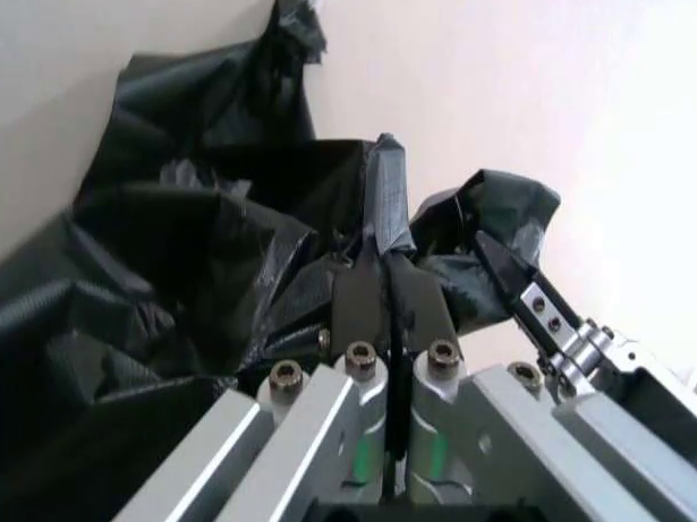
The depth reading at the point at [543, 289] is 198 mm.
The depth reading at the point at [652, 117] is 684 mm.
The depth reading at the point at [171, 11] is 361 mm.
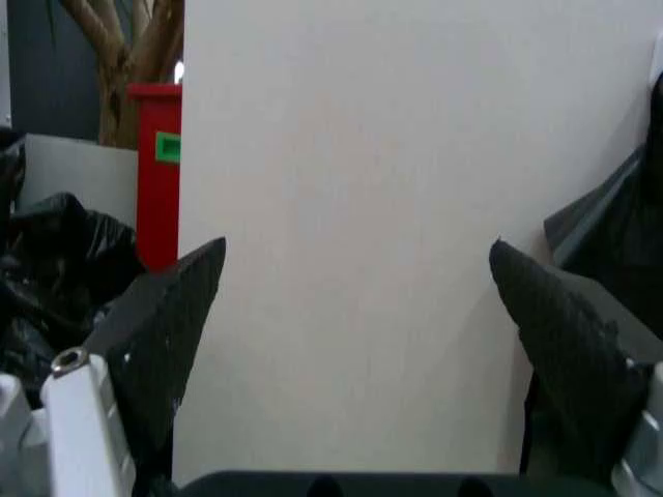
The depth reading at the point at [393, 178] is 433 mm.
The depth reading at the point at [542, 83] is 400 mm.
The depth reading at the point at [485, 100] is 410 mm.
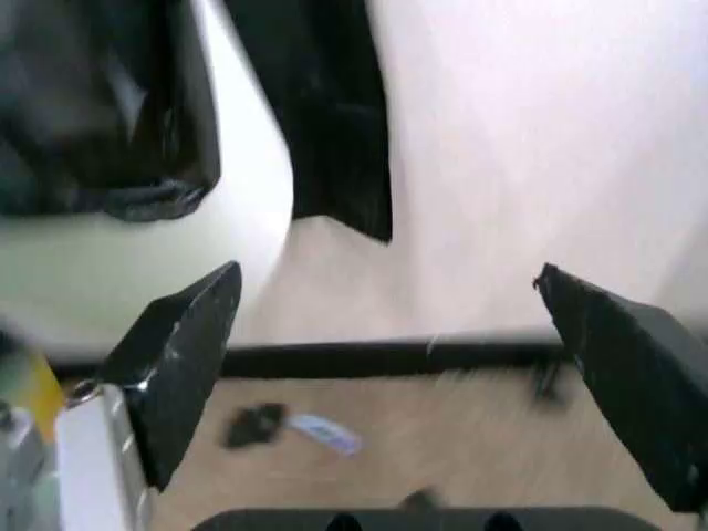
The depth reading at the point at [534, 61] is 394 mm.
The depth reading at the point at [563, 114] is 409 mm.
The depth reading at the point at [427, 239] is 490 mm.
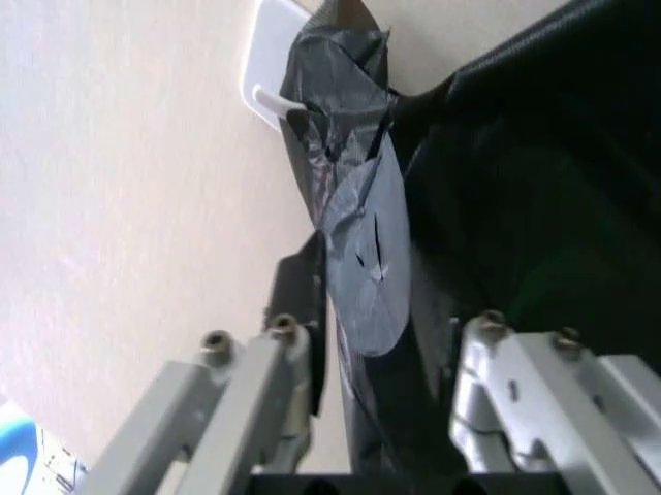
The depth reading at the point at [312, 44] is 136 mm.
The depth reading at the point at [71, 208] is 306 mm.
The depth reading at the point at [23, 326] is 434 mm.
